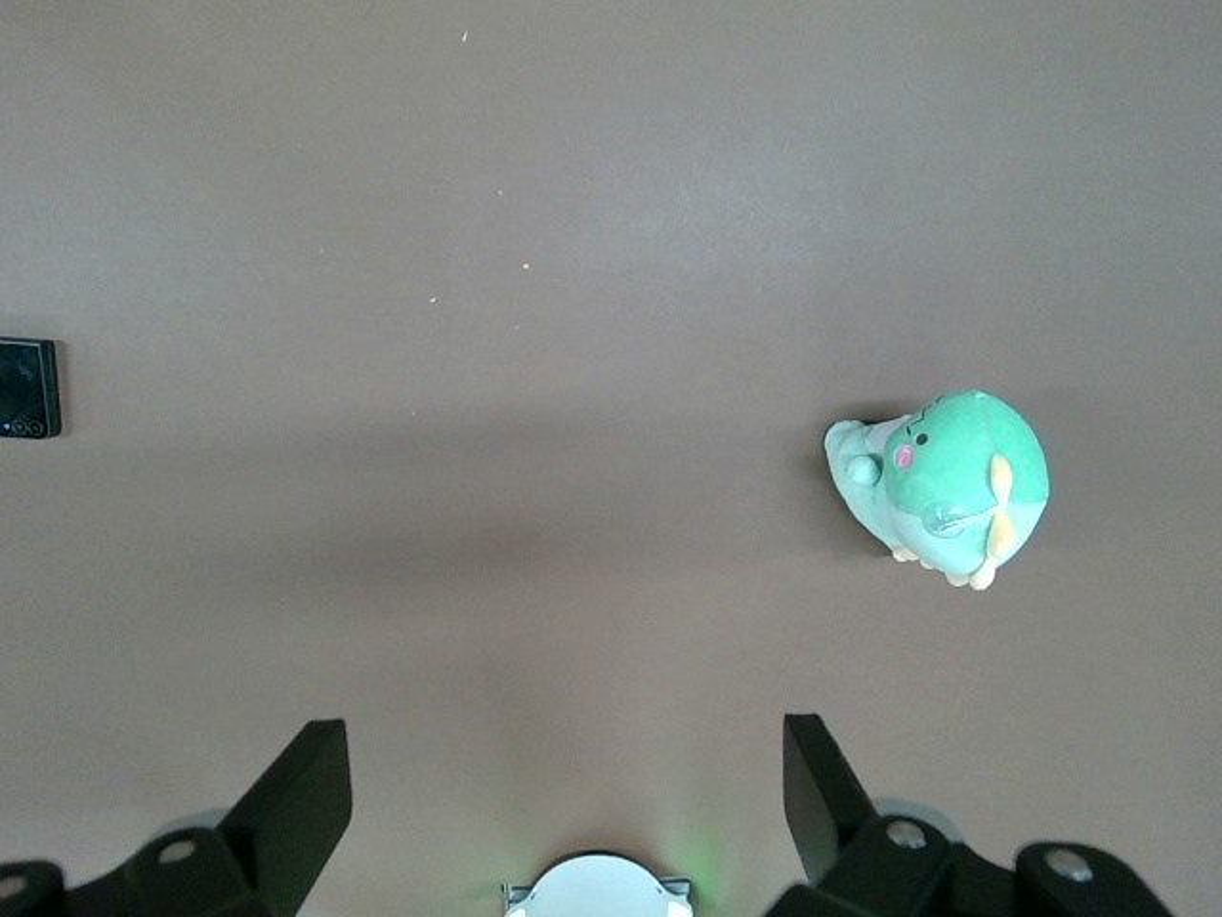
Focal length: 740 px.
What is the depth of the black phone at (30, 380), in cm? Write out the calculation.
True size ≈ 8.2 cm
Opposite edges: (30, 341), (30, 438)
Size in pixels = 438 - 341 = 97 px
Distance from the camera = focal length * true size / size in pixels = 740 * 8.2 / 97 = 62.6 cm
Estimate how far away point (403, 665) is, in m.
0.68
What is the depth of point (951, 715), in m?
0.70
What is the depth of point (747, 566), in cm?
66.5
